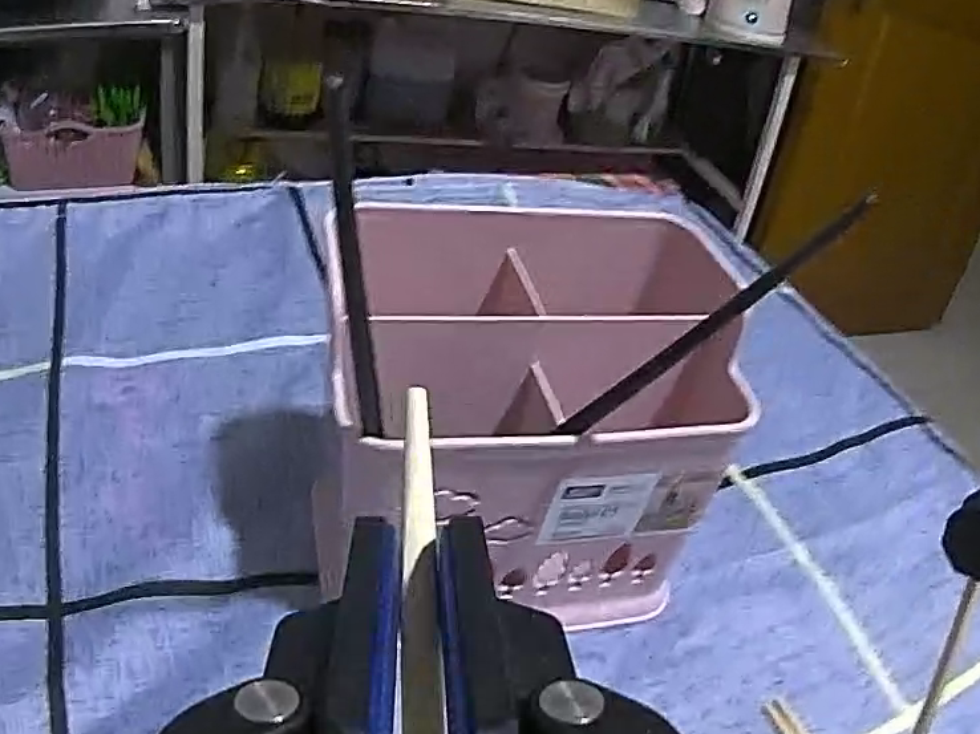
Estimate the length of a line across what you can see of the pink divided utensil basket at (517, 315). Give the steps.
Physical size ≈ 16.9 cm
Edges: (545, 211), (595, 626)
Size in pixels = √((595 − 545)² + (626 − 211)²) = 418 px
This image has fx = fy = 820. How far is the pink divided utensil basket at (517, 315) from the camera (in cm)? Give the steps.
Distance = focal length × physical size ÷ size in pixels = 820 × 16.9 ÷ 418 = 33.2 cm
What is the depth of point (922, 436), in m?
0.434
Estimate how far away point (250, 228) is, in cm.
52.2
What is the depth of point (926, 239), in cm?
174.1
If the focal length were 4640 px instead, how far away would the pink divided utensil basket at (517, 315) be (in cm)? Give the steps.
Distance = focal length × physical size ÷ size in pixels = 4640 × 16.9 ÷ 418 = 187.6 cm
